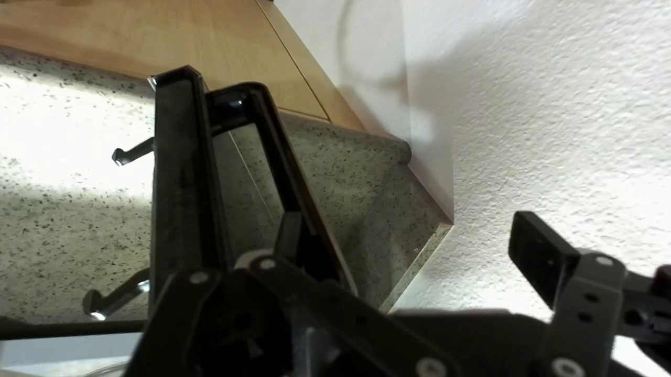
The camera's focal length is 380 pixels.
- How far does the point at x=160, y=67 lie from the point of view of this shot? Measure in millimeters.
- That's 480mm.
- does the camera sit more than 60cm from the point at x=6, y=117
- no
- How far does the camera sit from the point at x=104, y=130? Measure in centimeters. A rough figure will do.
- Roughly 31cm from the viewpoint.
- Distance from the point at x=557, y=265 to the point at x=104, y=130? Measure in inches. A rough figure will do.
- Roughly 13in in a straight line.
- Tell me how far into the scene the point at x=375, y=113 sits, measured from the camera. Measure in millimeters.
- That's 548mm.
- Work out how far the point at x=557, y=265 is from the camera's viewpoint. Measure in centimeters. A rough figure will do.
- About 13cm from the camera.
